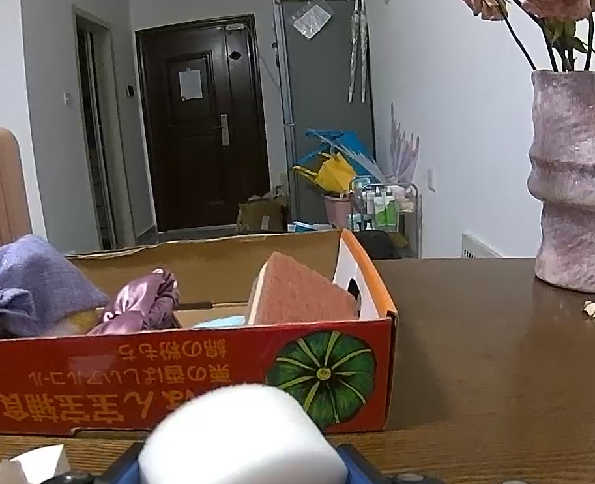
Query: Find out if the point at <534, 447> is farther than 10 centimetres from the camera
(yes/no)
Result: Yes.
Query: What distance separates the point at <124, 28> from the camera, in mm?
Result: That's 4253 millimetres.
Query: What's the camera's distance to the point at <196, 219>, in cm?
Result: Estimated at 490.6 centimetres.
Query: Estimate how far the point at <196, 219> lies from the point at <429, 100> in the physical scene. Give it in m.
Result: Somewhere around 3.473 metres.
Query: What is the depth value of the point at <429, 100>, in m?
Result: Somewhere near 1.809 metres.
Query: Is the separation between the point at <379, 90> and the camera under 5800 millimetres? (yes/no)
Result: Yes.
